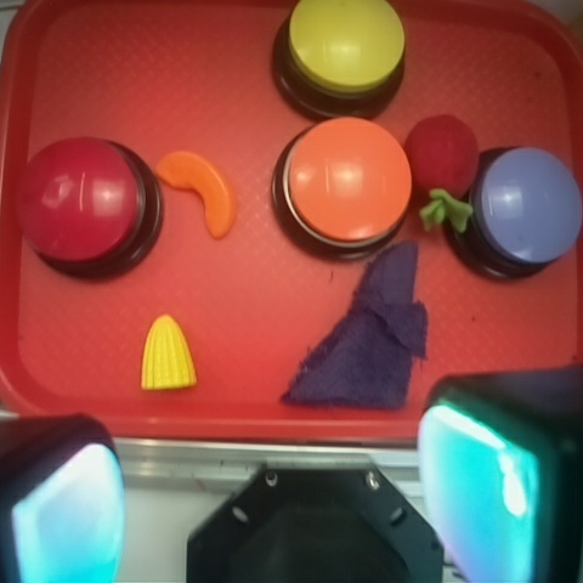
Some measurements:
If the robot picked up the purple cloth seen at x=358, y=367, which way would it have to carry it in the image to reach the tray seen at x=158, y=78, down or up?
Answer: Up
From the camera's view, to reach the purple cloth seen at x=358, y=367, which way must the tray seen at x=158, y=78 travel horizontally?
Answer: Right
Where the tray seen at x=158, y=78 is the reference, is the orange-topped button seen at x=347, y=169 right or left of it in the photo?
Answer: Right
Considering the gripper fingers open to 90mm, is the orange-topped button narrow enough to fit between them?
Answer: Yes
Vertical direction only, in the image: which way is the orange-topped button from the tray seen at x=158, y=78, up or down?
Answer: Down
